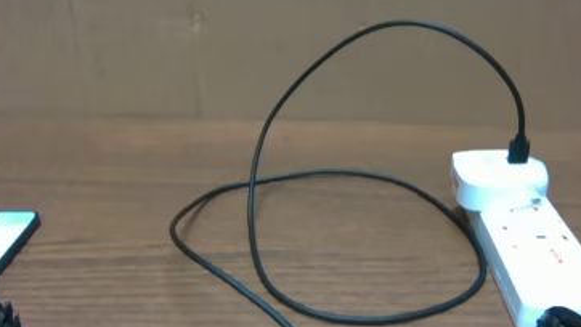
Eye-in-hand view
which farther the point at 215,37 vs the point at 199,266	The point at 215,37
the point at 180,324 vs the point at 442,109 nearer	The point at 180,324
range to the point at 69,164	54 centimetres
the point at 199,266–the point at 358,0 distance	34 centimetres
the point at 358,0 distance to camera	57 centimetres
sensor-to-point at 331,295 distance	36 centimetres
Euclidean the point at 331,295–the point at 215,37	35 centimetres
